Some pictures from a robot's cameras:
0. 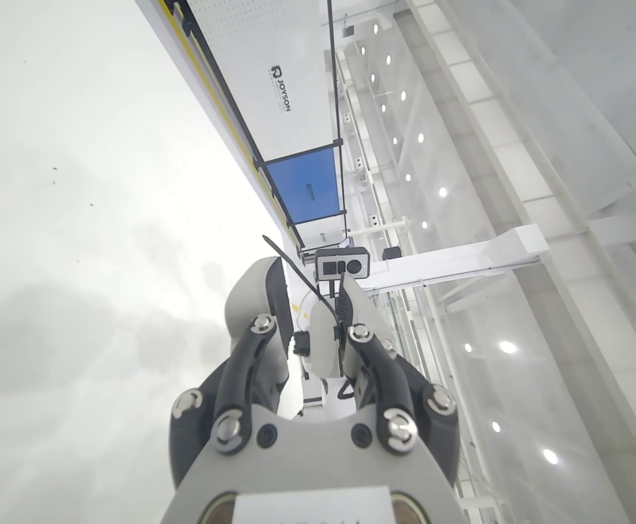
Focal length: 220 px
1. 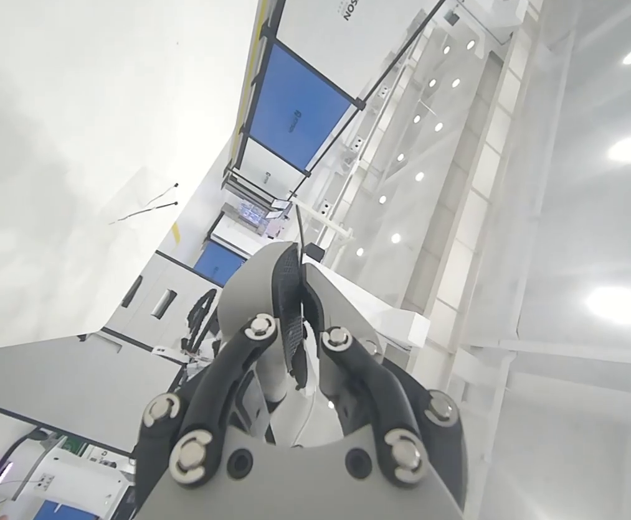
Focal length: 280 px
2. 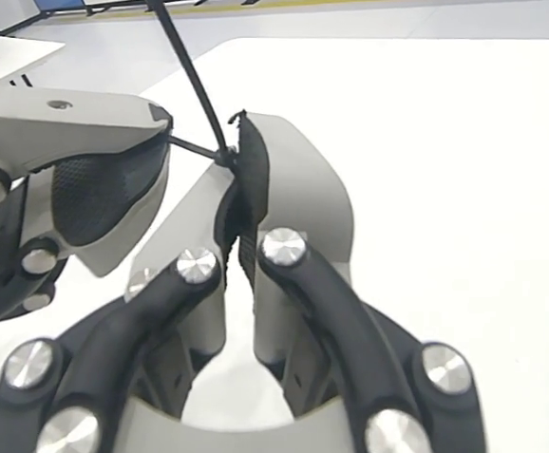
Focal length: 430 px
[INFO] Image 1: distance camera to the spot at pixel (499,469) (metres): 2.67
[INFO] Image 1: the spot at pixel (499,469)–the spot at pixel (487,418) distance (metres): 0.40
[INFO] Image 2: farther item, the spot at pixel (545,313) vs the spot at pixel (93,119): spot at pixel (545,313)
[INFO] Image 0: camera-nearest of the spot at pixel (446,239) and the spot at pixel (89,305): spot at pixel (89,305)
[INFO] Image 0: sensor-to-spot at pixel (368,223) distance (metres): 4.73
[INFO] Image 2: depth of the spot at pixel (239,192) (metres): 0.11
